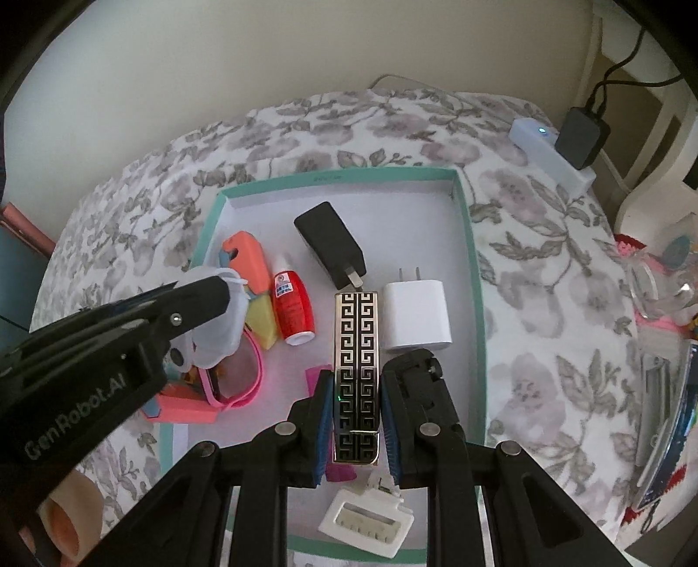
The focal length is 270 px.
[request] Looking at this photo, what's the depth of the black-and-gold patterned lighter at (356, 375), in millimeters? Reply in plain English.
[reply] Seen from the camera, the black-and-gold patterned lighter at (356, 375) lies at a depth of 113 millimeters.
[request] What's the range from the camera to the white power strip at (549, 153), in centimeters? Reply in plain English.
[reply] The camera is separated from the white power strip at (549, 153) by 20.3 centimeters.
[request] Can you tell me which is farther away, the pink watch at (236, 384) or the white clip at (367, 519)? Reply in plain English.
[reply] Given the pink watch at (236, 384) and the white clip at (367, 519), the farther one from the lens is the pink watch.
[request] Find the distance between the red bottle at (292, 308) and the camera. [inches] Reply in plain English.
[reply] In this image, the depth of the red bottle at (292, 308) is roughly 7.3 inches.
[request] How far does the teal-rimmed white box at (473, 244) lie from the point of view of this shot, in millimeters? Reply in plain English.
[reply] The camera is separated from the teal-rimmed white box at (473, 244) by 170 millimeters.
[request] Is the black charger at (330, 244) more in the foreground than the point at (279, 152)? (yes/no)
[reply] Yes.
